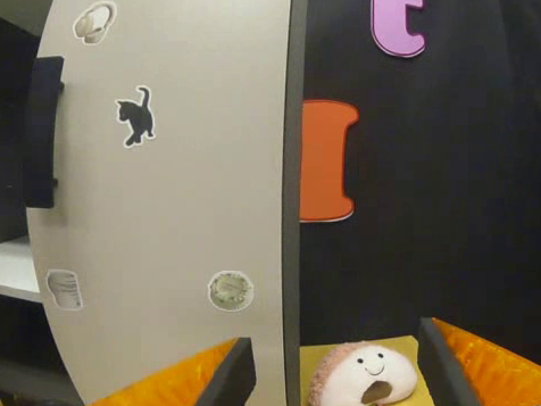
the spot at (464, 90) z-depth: 861 millimeters.
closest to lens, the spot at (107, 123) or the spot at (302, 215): The spot at (107, 123).
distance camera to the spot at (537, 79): 812 millimeters.
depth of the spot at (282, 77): 333 millimeters.
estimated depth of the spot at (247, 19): 320 millimeters.
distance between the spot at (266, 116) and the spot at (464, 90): 796 millimeters.
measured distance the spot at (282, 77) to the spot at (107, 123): 176 millimeters.
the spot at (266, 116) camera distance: 336 millimeters.
